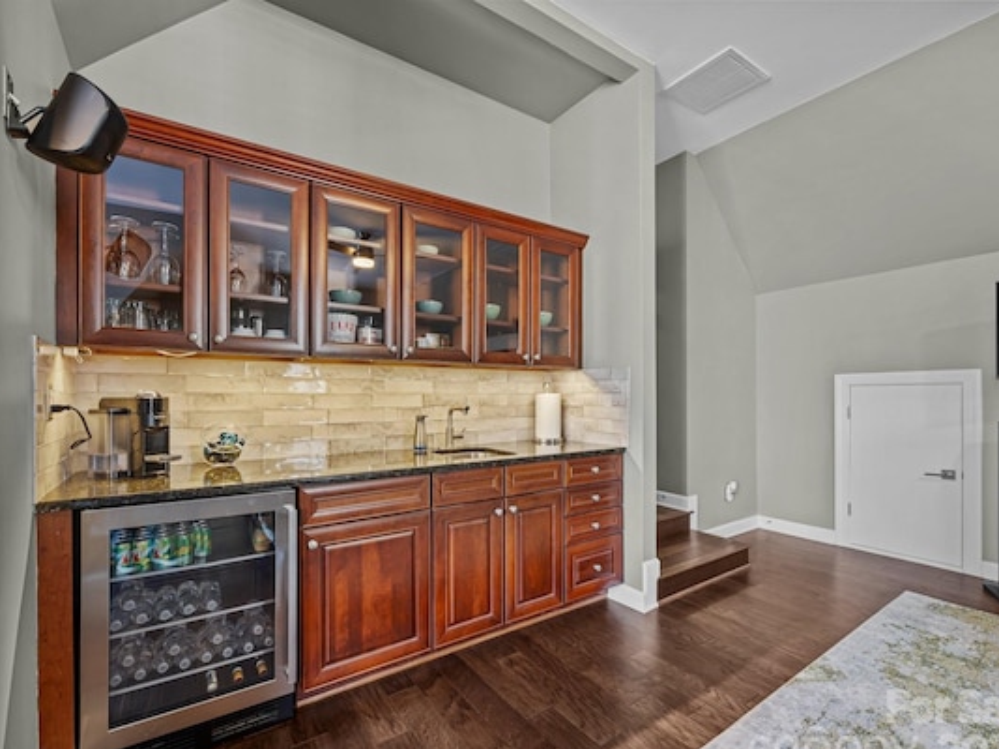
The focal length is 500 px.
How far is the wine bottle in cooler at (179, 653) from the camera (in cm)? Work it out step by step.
Endpoints: (177, 627), (177, 671)
True size ≈ 16.0 cm
Apparent size = 671 - 627 = 44 px
Distance = focal length · true size / apparent size = 500 · 16.0 / 44 = 181.8 cm
